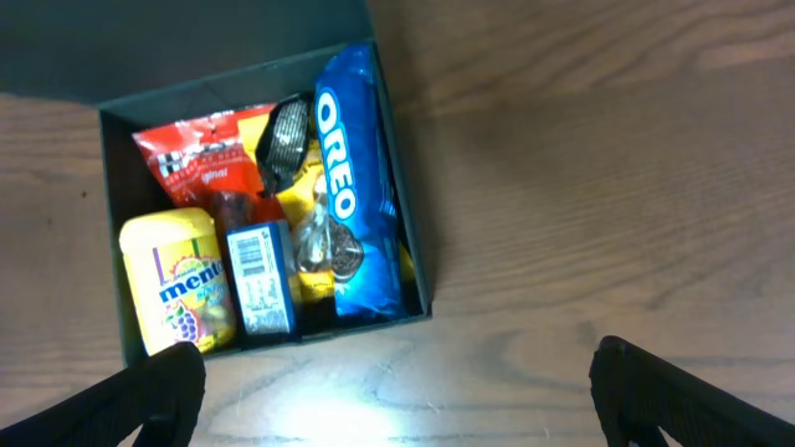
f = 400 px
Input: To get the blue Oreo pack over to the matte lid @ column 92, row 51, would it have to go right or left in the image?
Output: Left.
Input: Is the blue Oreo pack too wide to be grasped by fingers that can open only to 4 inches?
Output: No.
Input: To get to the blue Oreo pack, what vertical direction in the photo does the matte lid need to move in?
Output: Down.
